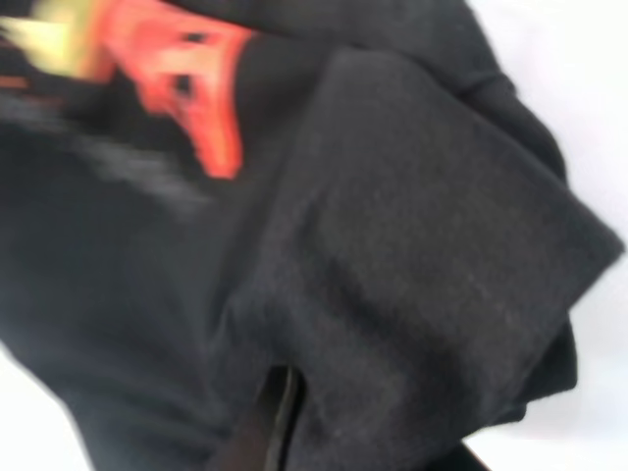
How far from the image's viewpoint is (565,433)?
213 mm

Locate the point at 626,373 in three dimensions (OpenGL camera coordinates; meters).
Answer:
(0.106, -0.045, -0.201)

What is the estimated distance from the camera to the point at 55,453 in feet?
0.908

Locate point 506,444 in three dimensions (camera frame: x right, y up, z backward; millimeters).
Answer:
(72, -75, -219)

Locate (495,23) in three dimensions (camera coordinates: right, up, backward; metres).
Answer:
(0.055, 0.065, -0.178)

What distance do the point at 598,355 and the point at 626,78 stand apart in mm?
91

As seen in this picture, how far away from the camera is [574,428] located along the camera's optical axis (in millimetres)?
211

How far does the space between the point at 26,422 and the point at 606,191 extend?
260 mm

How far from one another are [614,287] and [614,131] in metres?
0.051

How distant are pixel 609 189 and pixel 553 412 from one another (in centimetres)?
8.1

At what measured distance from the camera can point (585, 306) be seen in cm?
19.8

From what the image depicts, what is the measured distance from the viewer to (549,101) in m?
0.181

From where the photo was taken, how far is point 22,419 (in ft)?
0.906

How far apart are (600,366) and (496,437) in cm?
4.5

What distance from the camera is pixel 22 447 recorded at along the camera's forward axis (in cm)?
28.1

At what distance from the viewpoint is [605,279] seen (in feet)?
0.637

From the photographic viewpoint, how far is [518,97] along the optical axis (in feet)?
0.599
